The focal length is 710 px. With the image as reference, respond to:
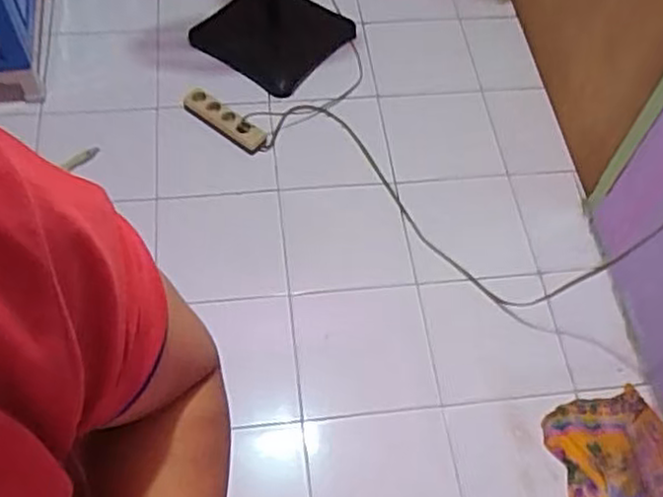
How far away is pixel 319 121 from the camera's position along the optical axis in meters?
1.926

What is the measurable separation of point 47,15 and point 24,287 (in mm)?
2098

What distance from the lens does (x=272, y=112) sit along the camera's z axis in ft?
6.252

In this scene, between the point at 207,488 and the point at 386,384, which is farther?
the point at 386,384

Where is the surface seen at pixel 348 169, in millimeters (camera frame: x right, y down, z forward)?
(45, -205, 1831)

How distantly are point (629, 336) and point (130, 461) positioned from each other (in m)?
1.439

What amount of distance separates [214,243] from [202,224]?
0.198 feet

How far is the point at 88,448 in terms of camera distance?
14.91 inches

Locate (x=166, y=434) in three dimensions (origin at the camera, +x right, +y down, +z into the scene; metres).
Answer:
(-0.090, 0.101, 0.386)

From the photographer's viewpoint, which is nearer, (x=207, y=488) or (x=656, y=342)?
(x=207, y=488)

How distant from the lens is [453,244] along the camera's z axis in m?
1.683

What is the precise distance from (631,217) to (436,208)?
0.451 meters

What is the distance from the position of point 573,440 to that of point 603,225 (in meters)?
0.541

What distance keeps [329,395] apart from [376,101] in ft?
2.754

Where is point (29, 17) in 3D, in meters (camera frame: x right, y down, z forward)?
(-0.823, -0.630, 1.945)

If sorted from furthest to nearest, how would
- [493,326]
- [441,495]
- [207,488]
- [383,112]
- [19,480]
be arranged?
[383,112]
[493,326]
[441,495]
[207,488]
[19,480]

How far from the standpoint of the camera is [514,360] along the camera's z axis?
1.541 meters

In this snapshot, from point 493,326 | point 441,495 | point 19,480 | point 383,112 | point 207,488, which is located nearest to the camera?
point 19,480

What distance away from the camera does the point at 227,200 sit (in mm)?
1760

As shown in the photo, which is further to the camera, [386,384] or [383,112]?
[383,112]

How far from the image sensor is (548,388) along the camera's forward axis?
59.67 inches

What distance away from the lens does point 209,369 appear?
1.396 feet

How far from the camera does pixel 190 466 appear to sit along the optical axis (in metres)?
0.392
